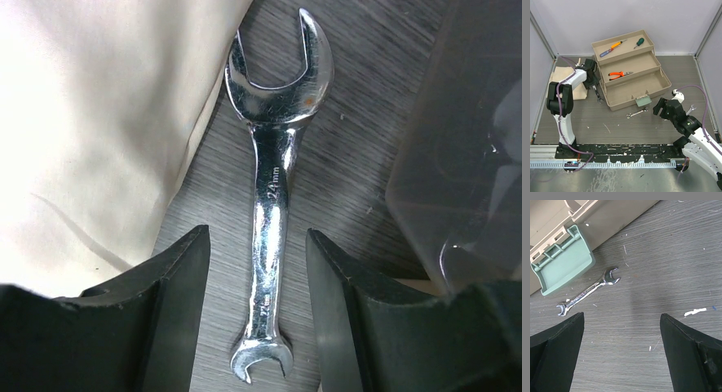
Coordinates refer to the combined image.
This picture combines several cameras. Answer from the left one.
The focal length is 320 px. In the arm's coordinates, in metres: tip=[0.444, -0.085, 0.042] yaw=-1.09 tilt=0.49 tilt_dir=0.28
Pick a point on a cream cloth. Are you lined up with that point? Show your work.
Cream cloth: at (90, 140)
Spot straight below the gripper: (252, 213)
Offset right in the picture ≈ -0.062 m
Offset up in the picture ≈ 0.047 m
Picture right, in the arm's axes = (cos(yaw), sin(yaw)) = (cos(-1.09), sin(-1.09)) = (0.462, -0.887)
Picture up, in the arm's axes = (-sin(yaw), cos(yaw)) = (0.887, 0.462)
Move = offset right × picture right + offset up × picture up = -0.062 × (0.462, -0.887) + 0.047 × (0.887, 0.462) = (0.013, 0.077) m
New position = tip + move = (0.444, -0.085) + (0.013, 0.077) = (0.457, -0.008) m
Length of the move = √(0.013² + 0.077²) = 0.078 m
Lined up (within 0.02 m)? 0.078 ≥ 0.02, so no
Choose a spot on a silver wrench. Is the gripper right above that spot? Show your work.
Silver wrench: at (274, 188)
Spot straight below the gripper: (252, 213)
Offset right in the picture ≈ 0.010 m
Offset up in the picture ≈ 0.015 m
Picture right, in the arm's axes = (cos(yaw), sin(yaw)) = (cos(-1.09), sin(-1.09)) = (0.462, -0.887)
Picture up, in the arm's axes = (-sin(yaw), cos(yaw)) = (0.887, 0.462)
Move = offset right × picture right + offset up × picture up = 0.010 × (0.462, -0.887) + 0.015 × (0.887, 0.462) = (0.018, -0.002) m
New position = tip + move = (0.444, -0.085) + (0.018, -0.002) = (0.462, -0.087) m
Length of the move = √(0.018² + (-0.002)²) = 0.018 m
Lined up (within 0.02 m)? 0.018 < 0.02, so yes
